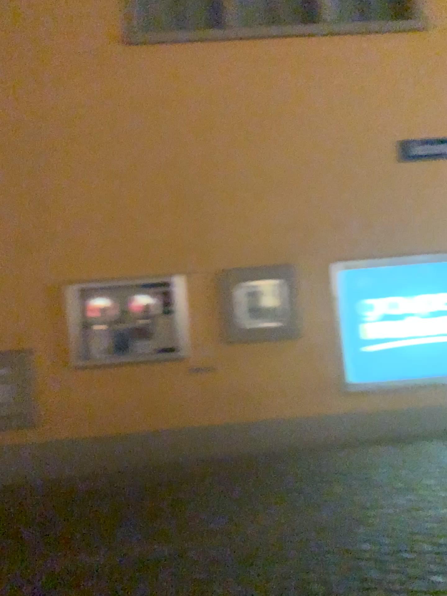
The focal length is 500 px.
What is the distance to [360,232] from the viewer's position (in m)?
4.92

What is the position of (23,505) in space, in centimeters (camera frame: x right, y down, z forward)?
(-160, 172, 405)

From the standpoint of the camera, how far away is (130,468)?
4605 mm

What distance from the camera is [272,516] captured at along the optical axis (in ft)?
11.4

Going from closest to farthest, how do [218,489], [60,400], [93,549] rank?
[93,549] → [218,489] → [60,400]

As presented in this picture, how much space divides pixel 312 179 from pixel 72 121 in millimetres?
2376

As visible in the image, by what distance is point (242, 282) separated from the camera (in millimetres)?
4836

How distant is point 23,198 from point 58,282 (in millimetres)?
851

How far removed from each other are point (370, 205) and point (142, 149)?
2277mm

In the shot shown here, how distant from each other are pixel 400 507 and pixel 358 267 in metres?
2.27

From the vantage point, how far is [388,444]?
4.56 metres

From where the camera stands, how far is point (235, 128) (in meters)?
4.89

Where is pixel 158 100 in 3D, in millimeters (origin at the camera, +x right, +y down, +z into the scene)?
(-617, -1842, 4848)

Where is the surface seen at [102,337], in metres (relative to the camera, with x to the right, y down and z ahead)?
(-1.13, 0.43, 4.75)

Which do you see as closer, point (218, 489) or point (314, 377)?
point (218, 489)

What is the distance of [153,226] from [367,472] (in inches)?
113

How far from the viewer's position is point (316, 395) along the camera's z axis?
4.90m

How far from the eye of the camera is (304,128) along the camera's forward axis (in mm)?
4980

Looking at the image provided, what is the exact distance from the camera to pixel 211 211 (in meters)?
4.84

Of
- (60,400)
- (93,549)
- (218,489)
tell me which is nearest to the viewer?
(93,549)

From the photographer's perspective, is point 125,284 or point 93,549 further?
point 125,284

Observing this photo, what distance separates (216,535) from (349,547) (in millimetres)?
853

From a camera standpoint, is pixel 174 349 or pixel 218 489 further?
pixel 174 349
